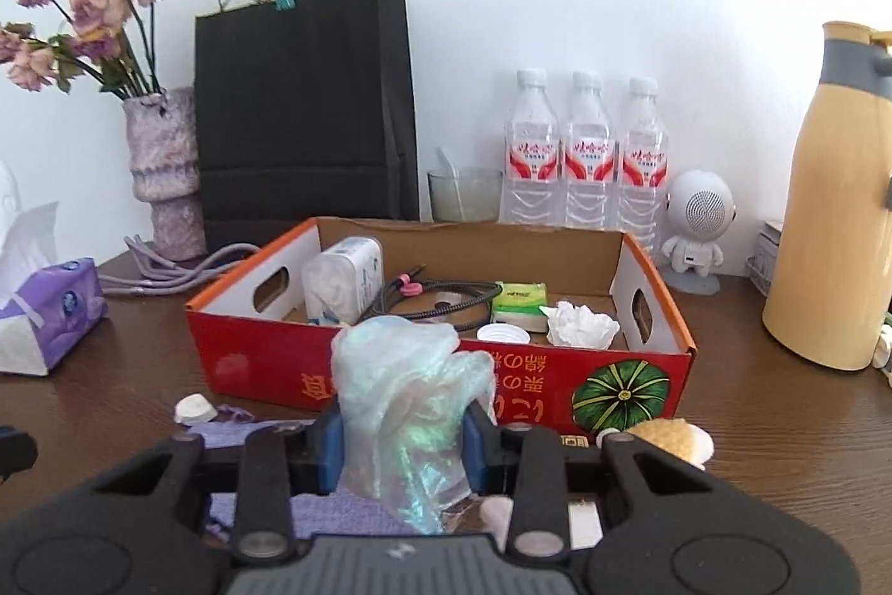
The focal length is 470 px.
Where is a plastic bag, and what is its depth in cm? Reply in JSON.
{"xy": [403, 386], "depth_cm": 12.7}
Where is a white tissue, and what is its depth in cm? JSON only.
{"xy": [572, 325], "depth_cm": 34.8}
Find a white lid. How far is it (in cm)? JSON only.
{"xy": [529, 77], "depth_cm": 46.0}
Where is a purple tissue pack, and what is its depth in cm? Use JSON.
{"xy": [28, 334], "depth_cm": 32.7}
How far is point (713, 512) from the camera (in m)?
0.055
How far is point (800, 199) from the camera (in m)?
0.311
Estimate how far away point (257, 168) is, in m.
0.519
